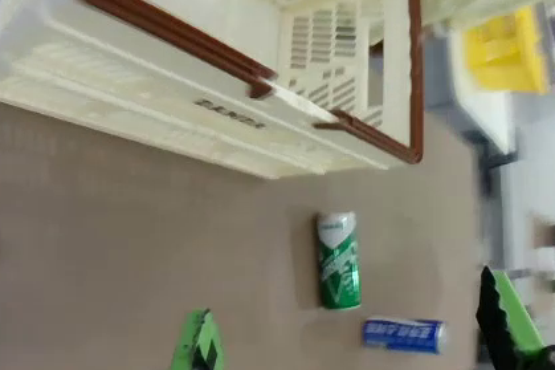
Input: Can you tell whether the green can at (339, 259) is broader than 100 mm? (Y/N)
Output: N.
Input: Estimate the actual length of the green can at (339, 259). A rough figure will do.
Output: Around 130 mm.
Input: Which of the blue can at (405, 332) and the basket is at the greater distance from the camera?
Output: The blue can.
